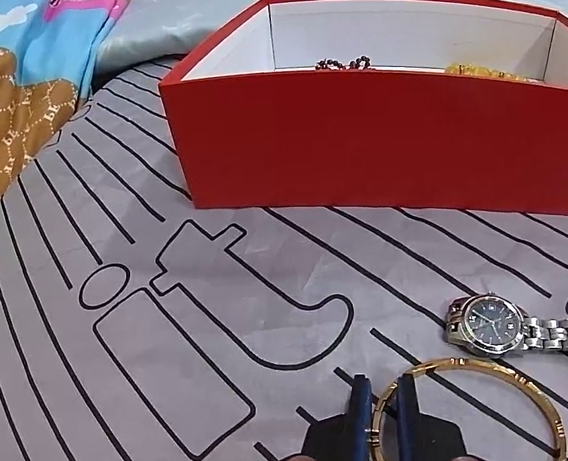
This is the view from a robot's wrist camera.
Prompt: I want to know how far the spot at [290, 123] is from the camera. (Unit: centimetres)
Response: It's about 15.8 cm away.

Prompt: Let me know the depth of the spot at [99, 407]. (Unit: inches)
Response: It's 5.1 in away.

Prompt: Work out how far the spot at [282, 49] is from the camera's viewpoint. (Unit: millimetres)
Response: Maybe 311 mm.

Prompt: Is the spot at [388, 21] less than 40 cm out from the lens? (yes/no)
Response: yes

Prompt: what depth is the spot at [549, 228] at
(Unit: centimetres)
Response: I'd estimate 15.6 cm.

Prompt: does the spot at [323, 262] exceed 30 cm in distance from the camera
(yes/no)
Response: no

